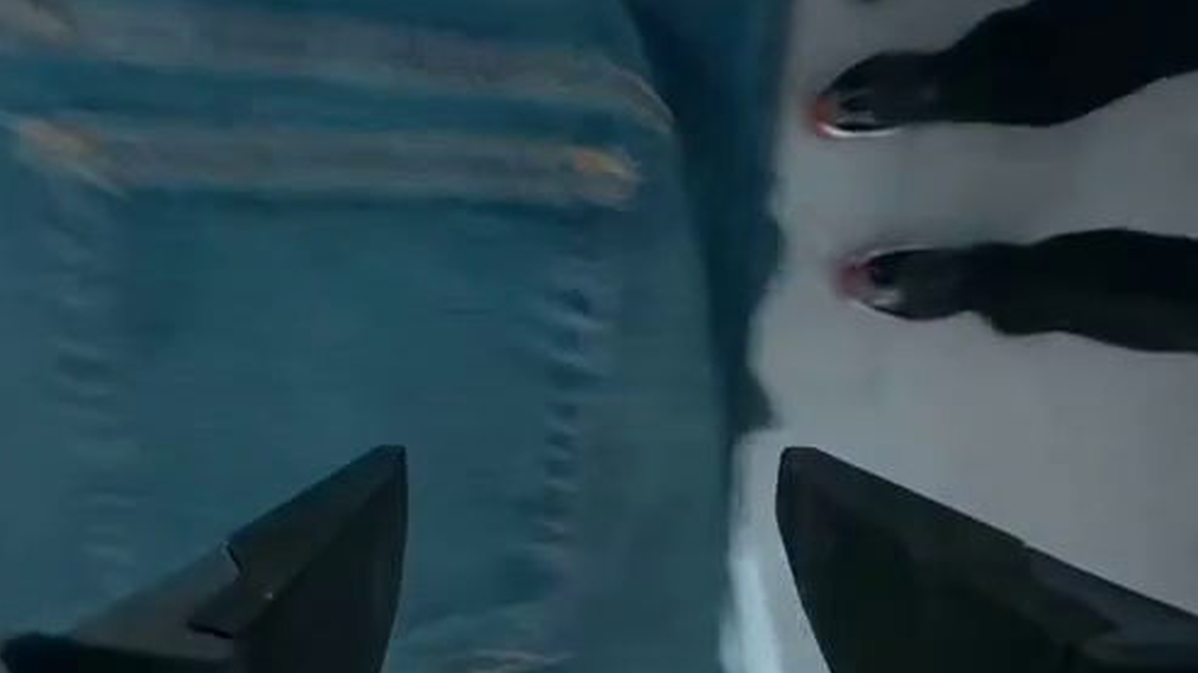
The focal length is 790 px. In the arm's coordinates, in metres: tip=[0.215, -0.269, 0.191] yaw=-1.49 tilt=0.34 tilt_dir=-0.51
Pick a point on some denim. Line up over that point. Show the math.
Denim: pixel (319, 256)
Where the gripper would land: (448, 368)
Error right in the picture ≈ -0.044 m
Error up in the picture ≈ 0.040 m
Picture right, in the arm's axes = (cos(yaw), sin(yaw)) = (cos(-1.49), sin(-1.49)) = (0.081, -0.997)
Picture up, in the arm's axes = (-sin(yaw), cos(yaw)) = (0.997, 0.081)
Move = error right × picture right + error up × picture up = -0.044 × (0.081, -0.997) + 0.040 × (0.997, 0.081) = (0.036, 0.047) m
Goal = tip + move = (0.215, -0.269) + (0.036, 0.047) = (0.251, -0.222) m
Distance to move = √(0.036² + 0.047²) = 0.059 m
Lined up already (within 0.02 m)? 0.059 ≥ 0.02, so no
